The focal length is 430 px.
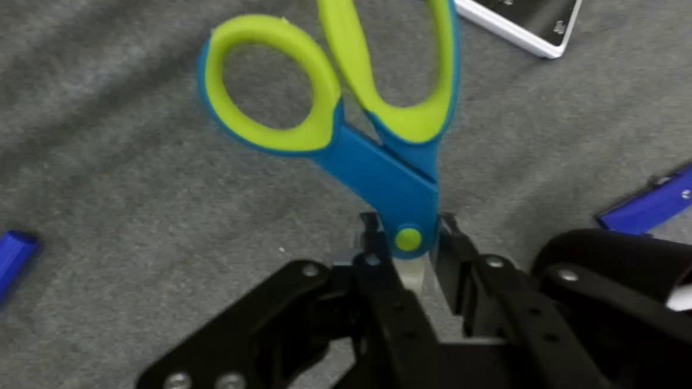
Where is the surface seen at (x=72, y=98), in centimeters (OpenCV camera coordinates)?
(-14.5, -5.1, 22.7)

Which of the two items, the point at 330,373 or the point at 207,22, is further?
the point at 330,373

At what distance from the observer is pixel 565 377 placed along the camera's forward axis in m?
0.076

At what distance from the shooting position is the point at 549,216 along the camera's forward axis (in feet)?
1.123

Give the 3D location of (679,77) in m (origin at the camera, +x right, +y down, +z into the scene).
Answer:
(0.279, -0.098, 0.372)

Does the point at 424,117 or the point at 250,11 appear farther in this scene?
the point at 250,11

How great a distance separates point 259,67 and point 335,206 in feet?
0.321

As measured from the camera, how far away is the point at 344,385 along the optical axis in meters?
0.084

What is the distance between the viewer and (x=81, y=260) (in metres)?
0.237

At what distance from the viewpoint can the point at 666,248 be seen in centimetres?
27.6

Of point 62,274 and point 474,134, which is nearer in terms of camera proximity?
point 62,274

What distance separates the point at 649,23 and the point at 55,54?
42.0 cm

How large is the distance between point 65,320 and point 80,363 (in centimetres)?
2.7

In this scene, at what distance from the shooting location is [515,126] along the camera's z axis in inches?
12.73

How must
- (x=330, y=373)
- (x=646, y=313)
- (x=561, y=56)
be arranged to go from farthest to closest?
(x=561, y=56) → (x=330, y=373) → (x=646, y=313)

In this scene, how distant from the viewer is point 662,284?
0.255 meters

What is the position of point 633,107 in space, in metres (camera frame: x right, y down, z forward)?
(0.232, -0.071, 0.359)

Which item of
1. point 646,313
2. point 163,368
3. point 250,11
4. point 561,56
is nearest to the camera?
point 163,368

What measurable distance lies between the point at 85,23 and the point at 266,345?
216mm

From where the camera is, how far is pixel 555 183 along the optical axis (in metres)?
0.341

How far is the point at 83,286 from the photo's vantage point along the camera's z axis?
0.783ft

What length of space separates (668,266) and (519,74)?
0.156 m

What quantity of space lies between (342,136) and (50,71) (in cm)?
18.0
